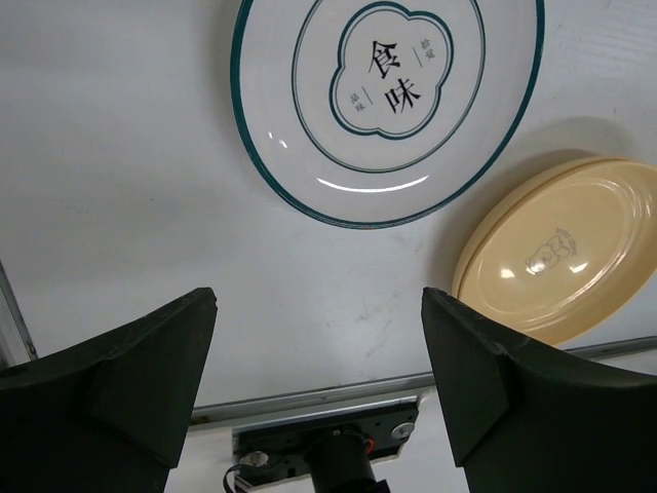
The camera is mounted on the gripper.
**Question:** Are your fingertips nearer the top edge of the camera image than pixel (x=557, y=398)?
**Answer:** yes

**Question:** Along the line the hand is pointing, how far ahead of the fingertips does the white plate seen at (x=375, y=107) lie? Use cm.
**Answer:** 13.7 cm

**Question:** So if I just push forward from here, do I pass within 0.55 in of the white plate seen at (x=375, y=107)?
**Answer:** no

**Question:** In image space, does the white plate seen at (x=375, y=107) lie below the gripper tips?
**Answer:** no

